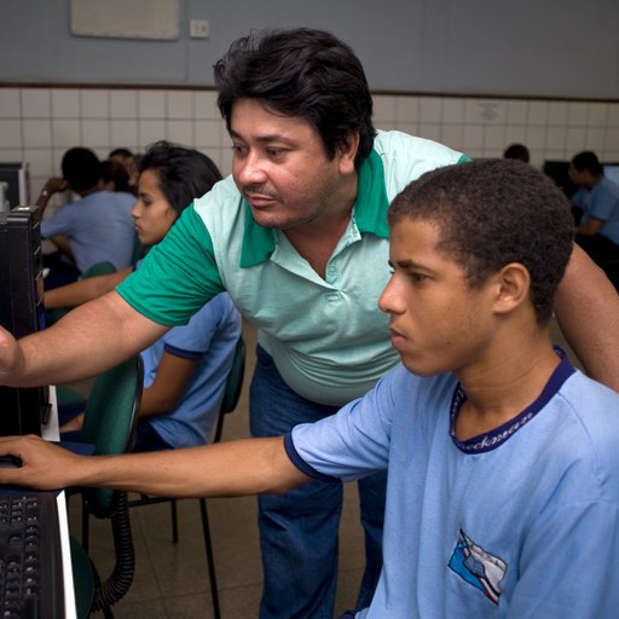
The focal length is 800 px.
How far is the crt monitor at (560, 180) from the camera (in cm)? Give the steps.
Edges: (544, 160), (574, 191)
Actual size ≈ 32.2 cm
Size in the image = √((574 − 544)² + (191 − 160)²) = 43 px
Distance = focal length × actual size / size in the image = 800 × 32.2 / 43 = 599.1 cm
